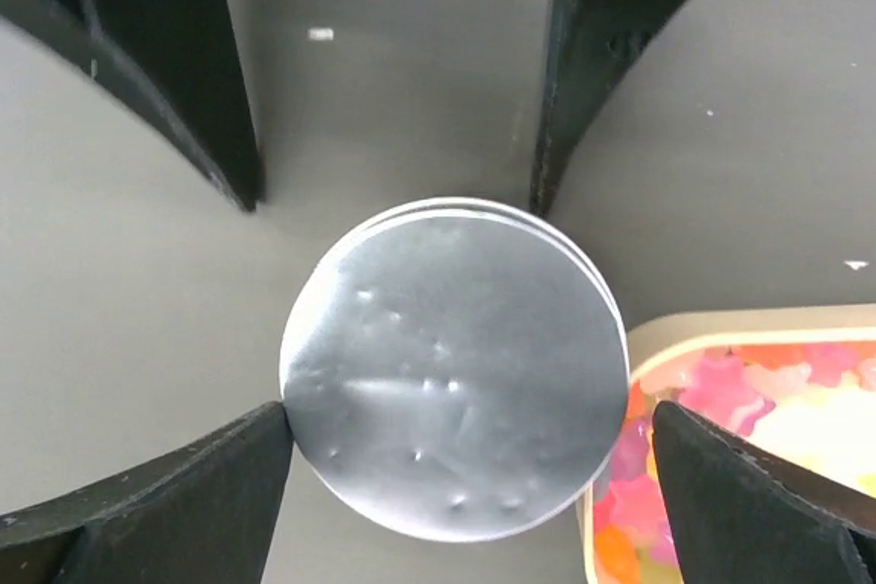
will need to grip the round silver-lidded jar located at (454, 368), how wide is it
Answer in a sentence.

For the round silver-lidded jar located at (454, 368), the width is 7.9 centimeters.

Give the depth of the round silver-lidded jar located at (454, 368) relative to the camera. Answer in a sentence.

Seen from the camera, the round silver-lidded jar located at (454, 368) lies at a depth of 13.5 centimeters.

